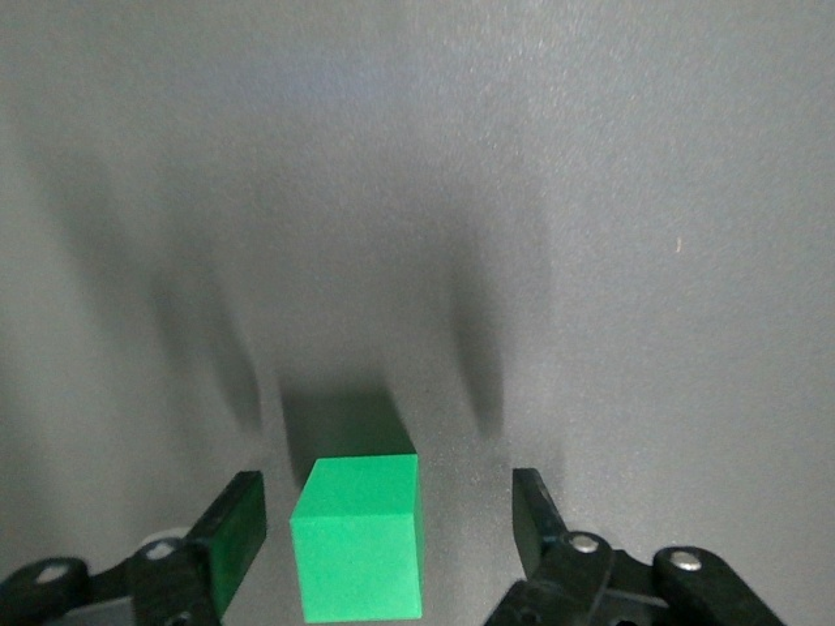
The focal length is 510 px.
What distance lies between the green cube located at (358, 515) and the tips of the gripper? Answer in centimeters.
3.0
